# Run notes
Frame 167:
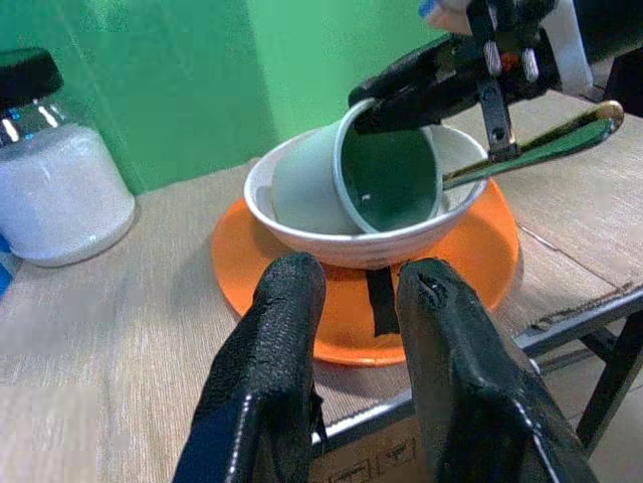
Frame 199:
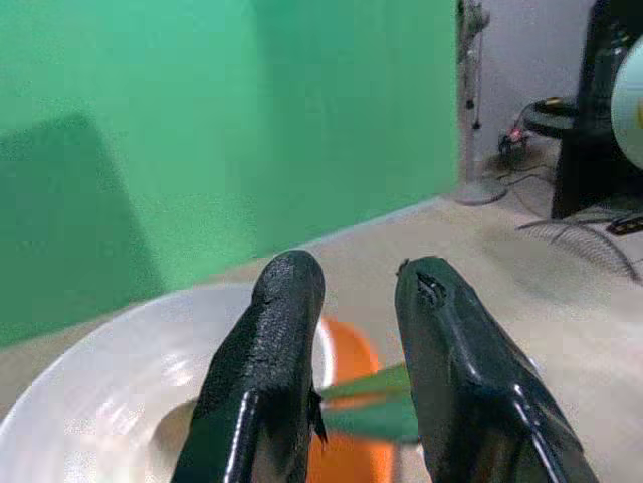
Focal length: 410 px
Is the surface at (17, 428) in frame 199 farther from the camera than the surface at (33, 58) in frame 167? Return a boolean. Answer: false
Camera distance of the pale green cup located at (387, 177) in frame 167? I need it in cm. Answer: approximately 28 cm
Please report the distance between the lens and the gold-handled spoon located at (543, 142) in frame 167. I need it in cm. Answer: approximately 21 cm
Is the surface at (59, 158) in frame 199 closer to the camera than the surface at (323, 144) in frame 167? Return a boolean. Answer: false
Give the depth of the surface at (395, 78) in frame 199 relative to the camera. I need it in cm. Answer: approximately 45 cm
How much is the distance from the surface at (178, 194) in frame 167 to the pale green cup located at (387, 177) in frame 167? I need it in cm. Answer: approximately 26 cm
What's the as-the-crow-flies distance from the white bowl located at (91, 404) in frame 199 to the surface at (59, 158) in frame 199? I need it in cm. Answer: approximately 22 cm
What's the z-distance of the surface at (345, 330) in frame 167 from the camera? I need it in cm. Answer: approximately 25 cm
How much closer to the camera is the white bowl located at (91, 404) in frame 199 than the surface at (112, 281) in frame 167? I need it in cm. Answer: 11 cm
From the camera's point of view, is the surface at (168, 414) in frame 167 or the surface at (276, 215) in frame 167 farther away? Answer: the surface at (276, 215) in frame 167
